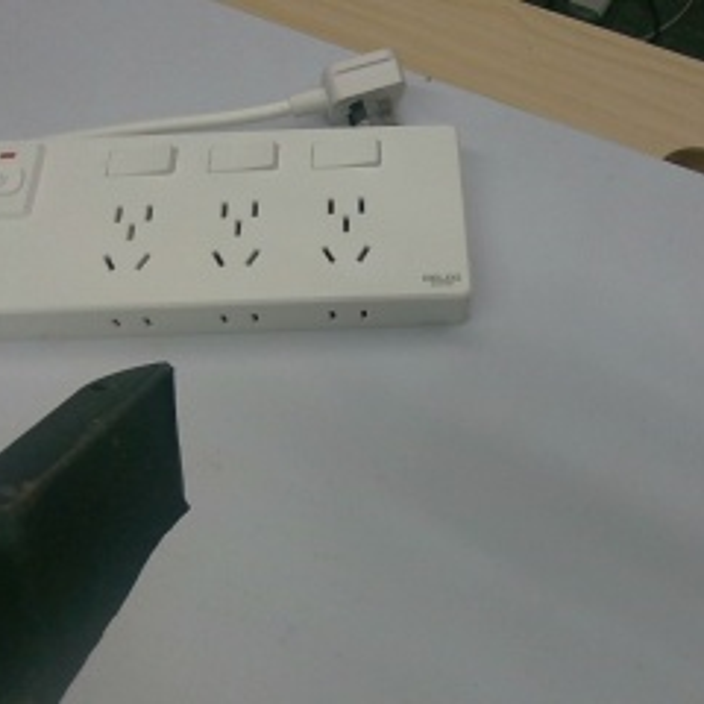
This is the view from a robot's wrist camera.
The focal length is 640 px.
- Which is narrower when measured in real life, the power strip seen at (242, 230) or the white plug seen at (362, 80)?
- the white plug
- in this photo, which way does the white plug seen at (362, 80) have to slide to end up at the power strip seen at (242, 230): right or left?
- left
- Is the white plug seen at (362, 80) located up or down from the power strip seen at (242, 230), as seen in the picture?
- up
